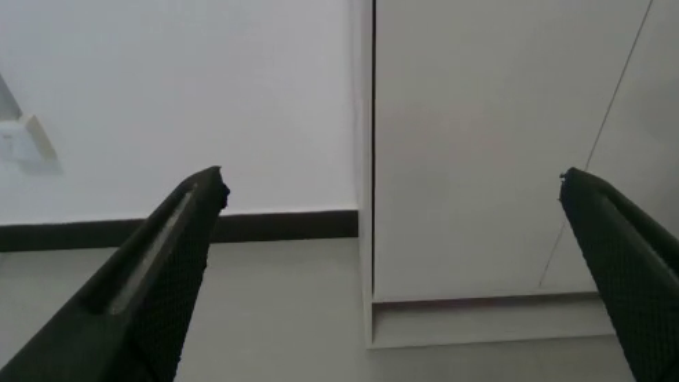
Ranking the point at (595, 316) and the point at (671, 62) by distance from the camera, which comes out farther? point at (595, 316)
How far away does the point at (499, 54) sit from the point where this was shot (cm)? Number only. 43.8
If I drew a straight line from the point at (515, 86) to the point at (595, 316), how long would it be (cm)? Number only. 54.1
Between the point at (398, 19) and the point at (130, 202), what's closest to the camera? point at (398, 19)
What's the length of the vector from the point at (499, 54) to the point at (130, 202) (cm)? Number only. 75.1
